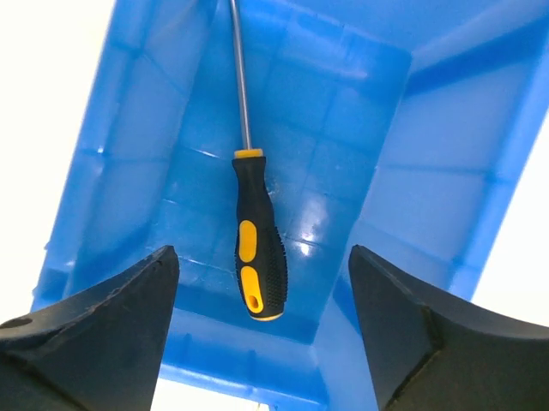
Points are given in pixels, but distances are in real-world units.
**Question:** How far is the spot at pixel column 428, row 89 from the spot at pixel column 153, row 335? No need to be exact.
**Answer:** Approx. 186 mm

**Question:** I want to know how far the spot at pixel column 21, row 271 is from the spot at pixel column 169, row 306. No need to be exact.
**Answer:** Approx. 150 mm

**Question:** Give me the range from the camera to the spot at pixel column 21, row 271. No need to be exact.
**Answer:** Approx. 226 mm

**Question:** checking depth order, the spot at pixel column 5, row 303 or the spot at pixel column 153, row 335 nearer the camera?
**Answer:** The spot at pixel column 153, row 335

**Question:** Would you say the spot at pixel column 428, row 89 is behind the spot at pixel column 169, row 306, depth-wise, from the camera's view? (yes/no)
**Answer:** Yes

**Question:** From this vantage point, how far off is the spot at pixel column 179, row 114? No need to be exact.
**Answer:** Approx. 211 mm

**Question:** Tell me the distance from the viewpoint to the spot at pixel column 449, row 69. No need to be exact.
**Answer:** Approx. 189 mm

